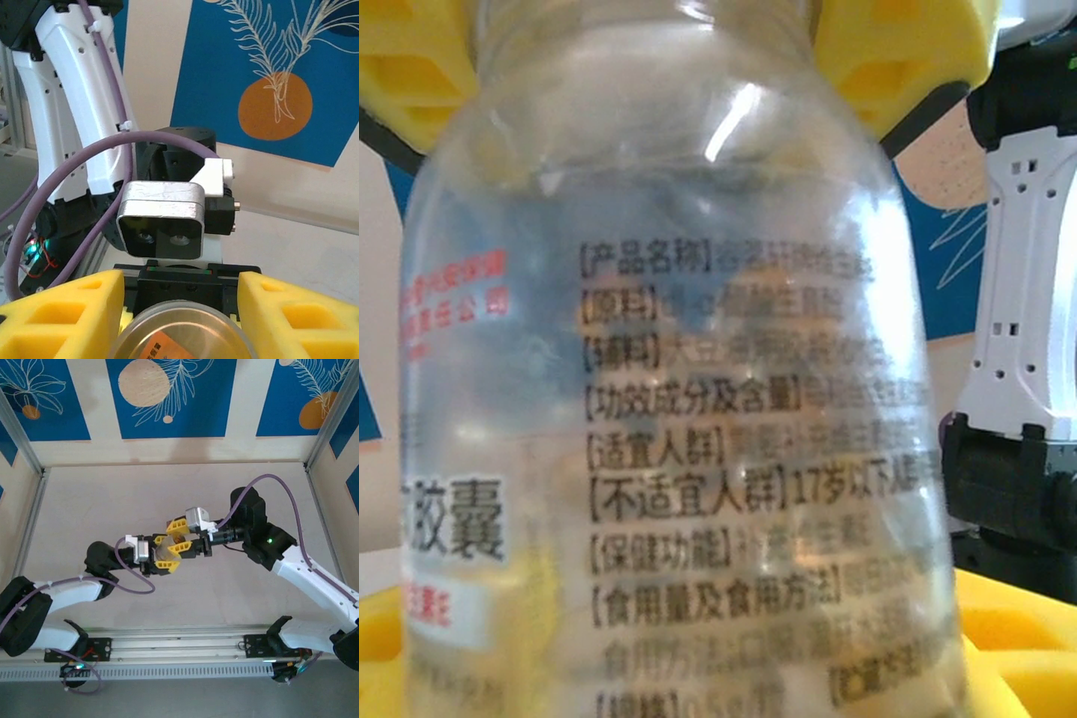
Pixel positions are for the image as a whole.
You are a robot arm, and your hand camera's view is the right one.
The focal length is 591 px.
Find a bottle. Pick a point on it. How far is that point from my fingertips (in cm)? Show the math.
Where the fingertips would meet: pixel (699, 576), depth ≈ 9.4 cm
Bottle: pixel (688, 374), depth ≈ 5.0 cm
Forward = object depth - fingertip depth = 5.0 - 9.4 = -4.4 cm
Right of the fingertips ≈ -0.2 cm
Down from the fingertips ≈ -3.3 cm
Total distance = sqrt(forward^2 + right^2 + down^2) = sqrt((-4.4)^2 + (-0.2)^2 + (-3.3)^2) = 5.5 cm
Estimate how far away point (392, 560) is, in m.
0.702
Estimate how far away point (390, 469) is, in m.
0.766
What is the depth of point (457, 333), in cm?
5.4
